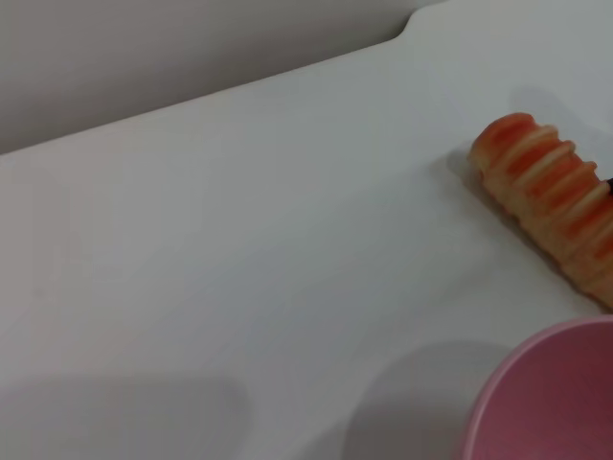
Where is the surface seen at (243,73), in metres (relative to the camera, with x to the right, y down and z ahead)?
(-0.039, -0.111, 0.408)

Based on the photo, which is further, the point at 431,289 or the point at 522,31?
the point at 522,31

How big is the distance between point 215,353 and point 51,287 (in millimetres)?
80

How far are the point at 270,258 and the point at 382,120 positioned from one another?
14.1 cm

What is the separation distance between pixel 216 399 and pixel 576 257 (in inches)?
7.86

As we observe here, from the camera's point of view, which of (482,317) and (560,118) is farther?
(560,118)

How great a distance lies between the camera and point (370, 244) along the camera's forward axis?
31.5 cm

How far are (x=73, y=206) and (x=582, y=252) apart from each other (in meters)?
0.261

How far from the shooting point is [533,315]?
307 mm

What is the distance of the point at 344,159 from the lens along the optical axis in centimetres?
35.4

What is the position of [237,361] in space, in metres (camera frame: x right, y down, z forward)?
(-0.028, 0.057, 0.259)

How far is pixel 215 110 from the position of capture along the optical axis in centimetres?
35.9

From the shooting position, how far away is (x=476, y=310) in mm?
302

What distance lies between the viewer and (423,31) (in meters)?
0.461

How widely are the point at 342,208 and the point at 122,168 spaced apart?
122 millimetres

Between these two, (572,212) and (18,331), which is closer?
(18,331)

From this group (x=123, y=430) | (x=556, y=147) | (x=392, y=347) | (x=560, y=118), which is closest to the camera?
(x=123, y=430)

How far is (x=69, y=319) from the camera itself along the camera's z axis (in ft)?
0.841

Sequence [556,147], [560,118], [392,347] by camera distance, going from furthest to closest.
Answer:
1. [560,118]
2. [556,147]
3. [392,347]

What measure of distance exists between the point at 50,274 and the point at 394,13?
33.3cm

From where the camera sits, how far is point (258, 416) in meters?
0.246

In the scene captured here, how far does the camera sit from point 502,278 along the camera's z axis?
319mm

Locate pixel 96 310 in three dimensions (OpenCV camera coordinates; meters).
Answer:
(-0.091, 0.035, 0.262)
